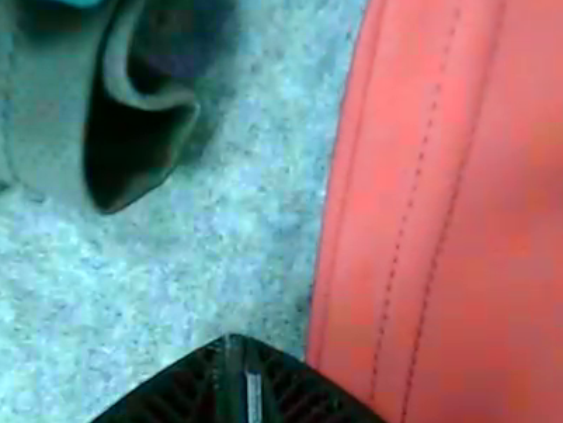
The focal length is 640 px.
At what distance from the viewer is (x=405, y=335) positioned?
0.113m

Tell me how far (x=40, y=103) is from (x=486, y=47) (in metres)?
0.070

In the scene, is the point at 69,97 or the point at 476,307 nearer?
the point at 69,97

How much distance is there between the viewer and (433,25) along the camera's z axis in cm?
10.7

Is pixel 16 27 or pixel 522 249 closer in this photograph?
pixel 16 27

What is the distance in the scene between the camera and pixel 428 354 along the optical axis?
113mm

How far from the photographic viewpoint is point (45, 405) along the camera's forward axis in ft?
0.401

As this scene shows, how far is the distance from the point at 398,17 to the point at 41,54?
56mm

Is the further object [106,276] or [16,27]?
[106,276]

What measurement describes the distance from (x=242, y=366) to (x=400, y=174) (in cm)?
4.3

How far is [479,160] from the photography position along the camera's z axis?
0.356 feet

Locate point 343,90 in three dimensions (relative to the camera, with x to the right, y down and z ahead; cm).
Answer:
(1.1, -2.1, 11.2)

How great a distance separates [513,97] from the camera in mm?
107

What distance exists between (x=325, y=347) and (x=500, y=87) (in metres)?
0.053

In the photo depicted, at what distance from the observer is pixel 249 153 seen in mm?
113

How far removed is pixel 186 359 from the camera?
111 millimetres

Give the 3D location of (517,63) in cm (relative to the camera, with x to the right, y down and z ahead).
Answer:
(3.8, -2.4, 10.7)

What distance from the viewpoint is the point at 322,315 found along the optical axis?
0.115 metres

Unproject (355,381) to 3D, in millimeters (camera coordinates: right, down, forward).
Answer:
(14, 31, 115)

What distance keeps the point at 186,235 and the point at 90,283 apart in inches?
0.80

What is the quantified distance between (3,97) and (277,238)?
5.1 centimetres
